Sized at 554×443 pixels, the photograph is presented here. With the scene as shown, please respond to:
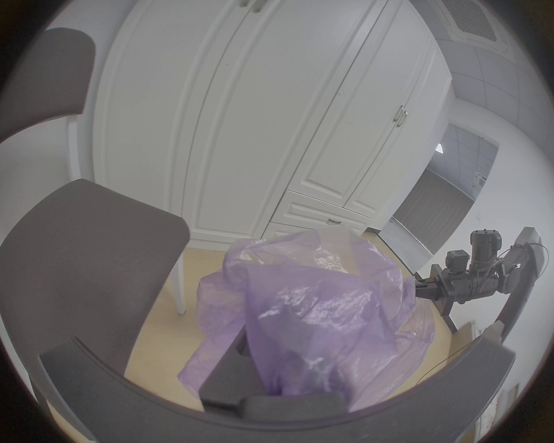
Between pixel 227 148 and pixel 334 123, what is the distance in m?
0.422

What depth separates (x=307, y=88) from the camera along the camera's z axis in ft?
1.307

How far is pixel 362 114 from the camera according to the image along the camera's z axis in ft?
1.631

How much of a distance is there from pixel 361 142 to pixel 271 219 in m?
0.573

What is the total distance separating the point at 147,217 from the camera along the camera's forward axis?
8.75 inches

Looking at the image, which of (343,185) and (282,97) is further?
(343,185)

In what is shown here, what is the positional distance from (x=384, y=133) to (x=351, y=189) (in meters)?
0.344

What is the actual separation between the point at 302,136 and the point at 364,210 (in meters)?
0.678

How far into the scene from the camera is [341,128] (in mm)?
523

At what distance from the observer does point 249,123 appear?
0.433 metres

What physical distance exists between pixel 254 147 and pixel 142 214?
40.8cm

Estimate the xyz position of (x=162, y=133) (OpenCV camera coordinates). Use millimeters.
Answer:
(-367, -285, 361)

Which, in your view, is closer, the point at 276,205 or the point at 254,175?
the point at 254,175

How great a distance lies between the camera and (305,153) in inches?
21.99

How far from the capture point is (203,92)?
329 millimetres

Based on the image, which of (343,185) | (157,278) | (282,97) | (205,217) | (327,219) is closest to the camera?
(157,278)

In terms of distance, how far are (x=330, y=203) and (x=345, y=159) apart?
240 millimetres

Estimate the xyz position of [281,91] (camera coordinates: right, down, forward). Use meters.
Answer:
(0.014, -0.424, 0.389)

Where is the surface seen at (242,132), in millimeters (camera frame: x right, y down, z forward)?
(-113, -301, 448)

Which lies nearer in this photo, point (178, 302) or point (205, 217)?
point (178, 302)

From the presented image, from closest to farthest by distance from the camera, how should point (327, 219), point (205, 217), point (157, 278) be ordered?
point (157, 278) → point (205, 217) → point (327, 219)

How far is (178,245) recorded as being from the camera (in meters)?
0.223

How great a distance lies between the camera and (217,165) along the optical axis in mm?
494
